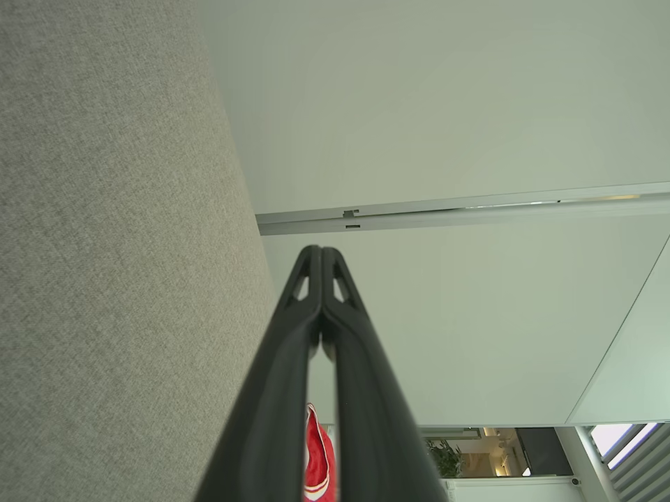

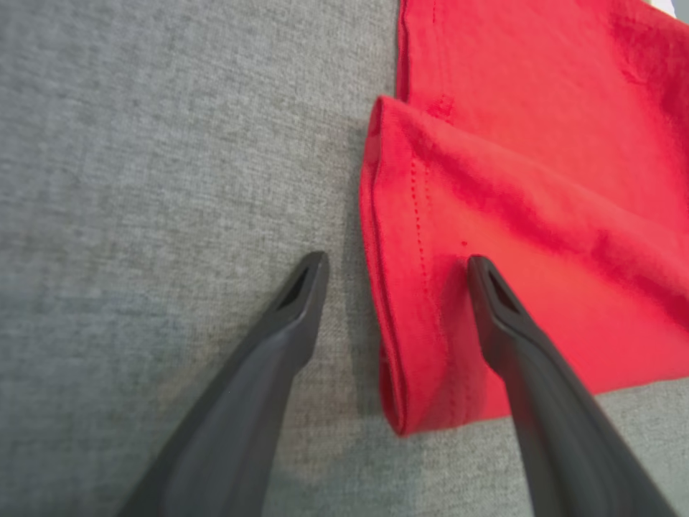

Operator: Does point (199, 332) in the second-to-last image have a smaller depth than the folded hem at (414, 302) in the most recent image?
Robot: no
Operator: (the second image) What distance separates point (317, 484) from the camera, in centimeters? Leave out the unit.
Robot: 8.8
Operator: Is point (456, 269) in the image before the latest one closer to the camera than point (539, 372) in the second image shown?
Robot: no
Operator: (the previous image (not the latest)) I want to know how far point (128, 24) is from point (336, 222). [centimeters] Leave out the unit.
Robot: 60.6
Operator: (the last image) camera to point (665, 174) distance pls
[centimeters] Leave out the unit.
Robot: 17.7
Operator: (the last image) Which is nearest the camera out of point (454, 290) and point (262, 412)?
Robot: point (262, 412)
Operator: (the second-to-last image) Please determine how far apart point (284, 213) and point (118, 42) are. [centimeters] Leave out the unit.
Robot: 59.1
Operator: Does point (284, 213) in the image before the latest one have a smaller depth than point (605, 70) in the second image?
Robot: no
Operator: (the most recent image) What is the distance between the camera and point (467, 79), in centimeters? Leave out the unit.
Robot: 12.2
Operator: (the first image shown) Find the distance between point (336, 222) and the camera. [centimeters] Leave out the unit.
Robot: 78.0
